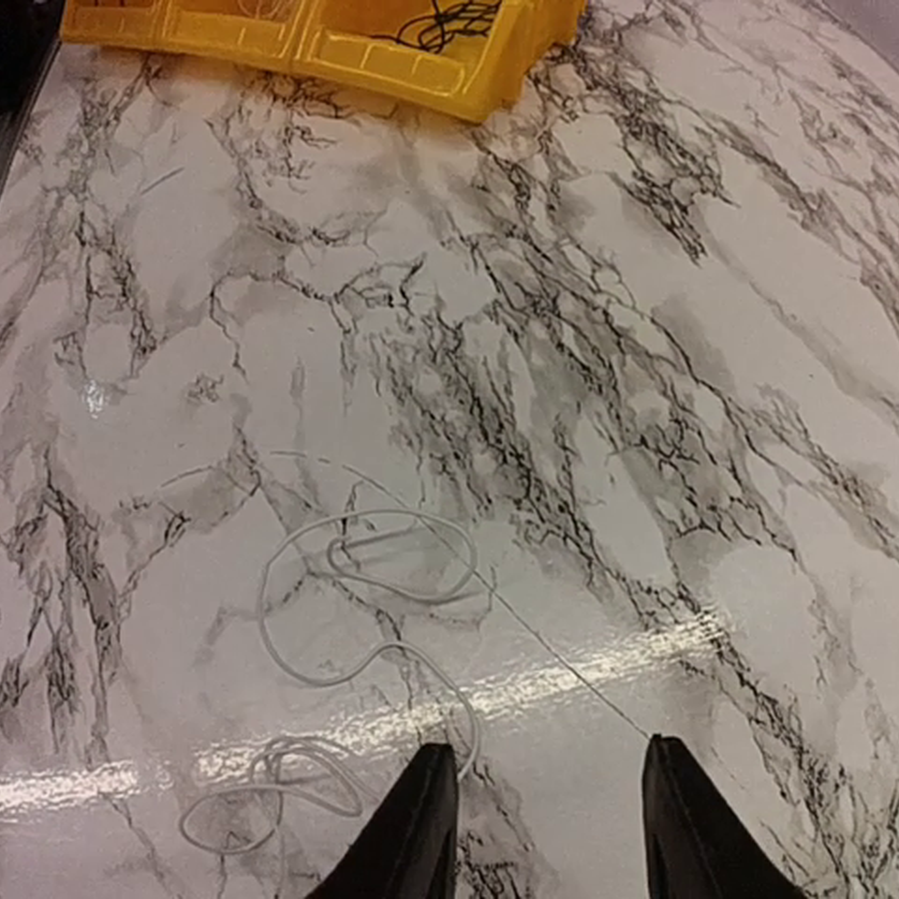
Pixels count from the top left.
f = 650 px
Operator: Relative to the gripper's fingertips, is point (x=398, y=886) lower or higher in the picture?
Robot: lower
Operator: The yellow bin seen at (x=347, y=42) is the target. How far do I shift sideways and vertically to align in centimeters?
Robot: left: 10.9 centimeters / up: 15.7 centimeters
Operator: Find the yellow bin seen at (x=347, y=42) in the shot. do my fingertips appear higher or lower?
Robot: lower
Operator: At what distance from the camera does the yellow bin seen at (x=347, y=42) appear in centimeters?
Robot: 29.6 centimeters
